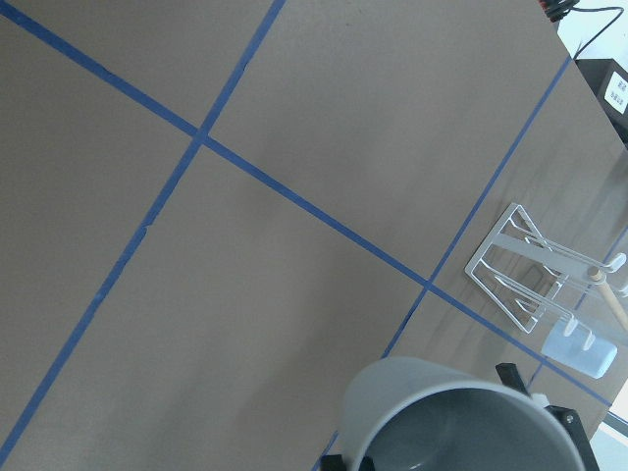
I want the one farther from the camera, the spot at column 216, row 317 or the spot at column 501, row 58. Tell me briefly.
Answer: The spot at column 501, row 58 is the more distant one.
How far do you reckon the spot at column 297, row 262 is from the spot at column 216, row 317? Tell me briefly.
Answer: approx 0.113 m
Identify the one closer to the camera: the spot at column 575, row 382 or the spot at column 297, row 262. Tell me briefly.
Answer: The spot at column 297, row 262.
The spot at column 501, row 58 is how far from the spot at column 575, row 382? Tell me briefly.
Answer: Just about 0.736 m.
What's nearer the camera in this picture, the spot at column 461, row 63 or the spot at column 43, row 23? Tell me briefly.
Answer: The spot at column 43, row 23 is closer.
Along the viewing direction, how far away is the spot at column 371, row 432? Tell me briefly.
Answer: Somewhere near 0.192 m.
